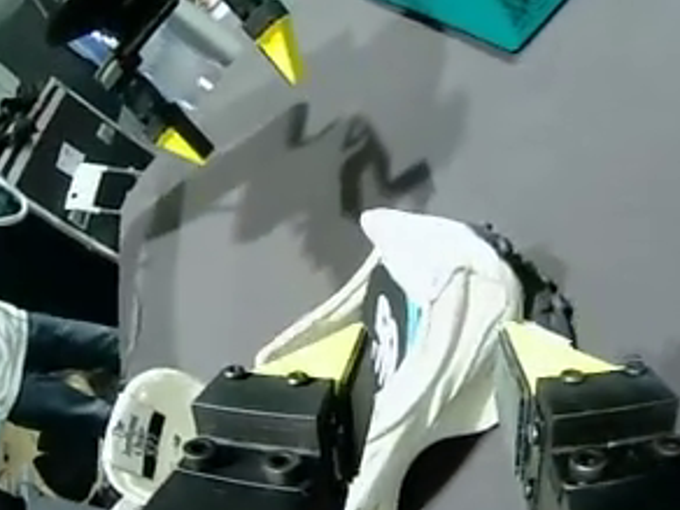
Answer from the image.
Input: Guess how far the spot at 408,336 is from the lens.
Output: Around 22.1 centimeters.
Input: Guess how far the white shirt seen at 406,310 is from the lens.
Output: Around 22.5 centimeters.
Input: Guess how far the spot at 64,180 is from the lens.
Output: Around 206.2 centimeters.
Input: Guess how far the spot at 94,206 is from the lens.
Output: Around 208.1 centimeters.
